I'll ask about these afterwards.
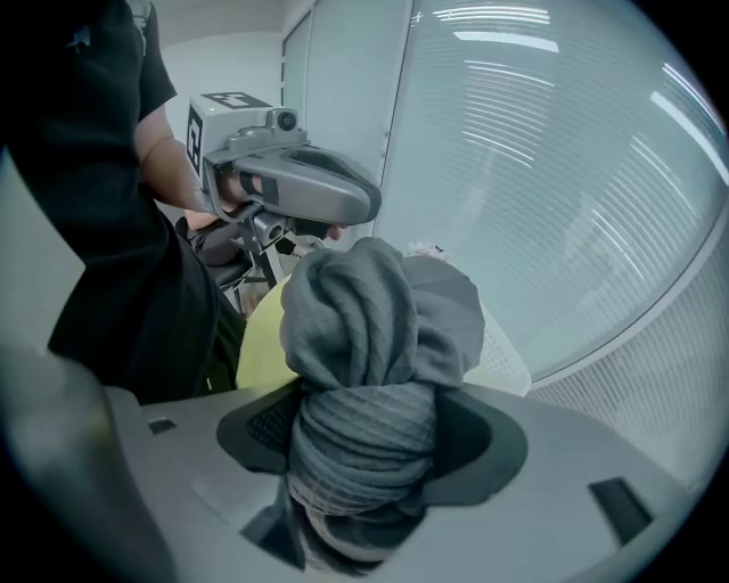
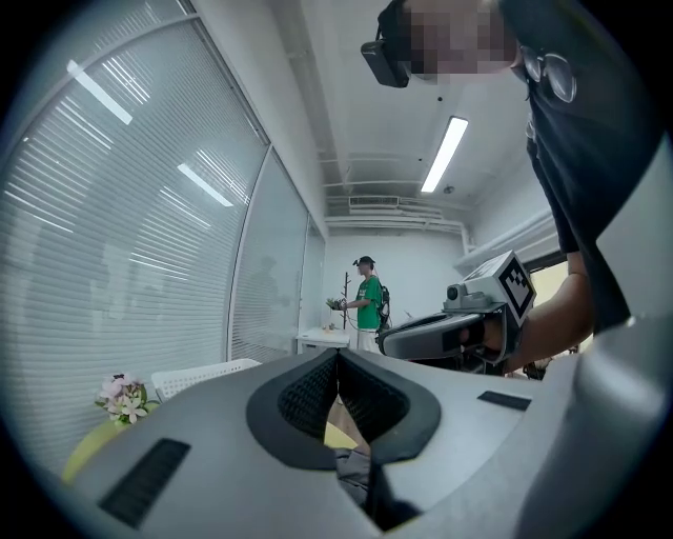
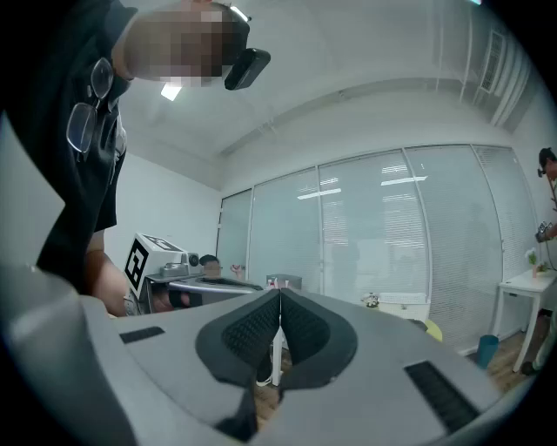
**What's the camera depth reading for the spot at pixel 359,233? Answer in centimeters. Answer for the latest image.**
About 120.3cm.

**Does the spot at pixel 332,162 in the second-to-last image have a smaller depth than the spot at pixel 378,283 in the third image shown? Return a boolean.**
False

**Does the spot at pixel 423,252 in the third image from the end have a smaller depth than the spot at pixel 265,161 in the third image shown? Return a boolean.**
True

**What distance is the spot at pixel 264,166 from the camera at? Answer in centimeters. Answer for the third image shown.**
About 209.1cm.

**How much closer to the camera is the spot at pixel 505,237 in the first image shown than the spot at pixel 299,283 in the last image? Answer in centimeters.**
84.3cm.

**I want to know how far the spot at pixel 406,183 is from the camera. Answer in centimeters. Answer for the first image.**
About 67.9cm.

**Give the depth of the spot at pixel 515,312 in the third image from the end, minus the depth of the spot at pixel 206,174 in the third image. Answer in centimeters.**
-192.7cm.

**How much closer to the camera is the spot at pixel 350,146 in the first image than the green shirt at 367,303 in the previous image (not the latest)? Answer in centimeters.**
99.8cm.

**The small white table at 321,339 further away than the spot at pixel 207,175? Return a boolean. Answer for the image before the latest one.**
True

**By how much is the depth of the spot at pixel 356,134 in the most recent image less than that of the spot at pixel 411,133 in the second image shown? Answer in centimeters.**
27.1cm.

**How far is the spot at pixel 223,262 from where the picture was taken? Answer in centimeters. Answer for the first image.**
About 94.5cm.

